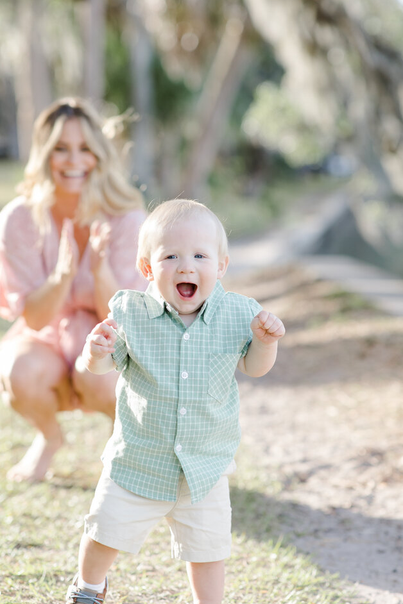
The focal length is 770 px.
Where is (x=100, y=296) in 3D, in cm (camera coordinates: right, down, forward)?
(-39, -2, 296)

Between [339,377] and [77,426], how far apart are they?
2.07 meters

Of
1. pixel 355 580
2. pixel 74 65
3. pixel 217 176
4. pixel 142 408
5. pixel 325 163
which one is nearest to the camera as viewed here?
pixel 142 408

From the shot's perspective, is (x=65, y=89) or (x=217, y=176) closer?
(x=65, y=89)

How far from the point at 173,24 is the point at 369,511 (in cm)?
1083

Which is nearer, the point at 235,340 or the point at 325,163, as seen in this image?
the point at 235,340

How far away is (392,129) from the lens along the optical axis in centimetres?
723

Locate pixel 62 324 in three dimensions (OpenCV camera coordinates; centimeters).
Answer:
(-60, 10, 331)

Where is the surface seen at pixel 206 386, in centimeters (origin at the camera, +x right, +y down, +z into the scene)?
(1, 23, 212)

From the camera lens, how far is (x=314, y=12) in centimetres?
814

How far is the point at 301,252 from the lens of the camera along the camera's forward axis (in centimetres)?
1546

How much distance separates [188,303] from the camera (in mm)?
2131

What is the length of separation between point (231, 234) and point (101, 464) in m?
1.68

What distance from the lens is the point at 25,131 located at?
13138mm

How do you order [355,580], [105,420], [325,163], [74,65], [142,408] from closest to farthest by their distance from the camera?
[142,408] < [355,580] < [105,420] < [74,65] < [325,163]

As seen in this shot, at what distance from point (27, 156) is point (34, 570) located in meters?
10.6

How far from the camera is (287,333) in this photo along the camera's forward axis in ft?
23.0

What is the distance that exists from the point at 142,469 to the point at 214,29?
11341mm

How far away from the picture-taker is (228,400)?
7.26ft

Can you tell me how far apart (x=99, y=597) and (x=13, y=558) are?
24.9 inches

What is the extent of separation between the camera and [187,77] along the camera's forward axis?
17.1m

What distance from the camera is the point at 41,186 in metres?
3.25

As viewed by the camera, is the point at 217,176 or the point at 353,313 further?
the point at 217,176
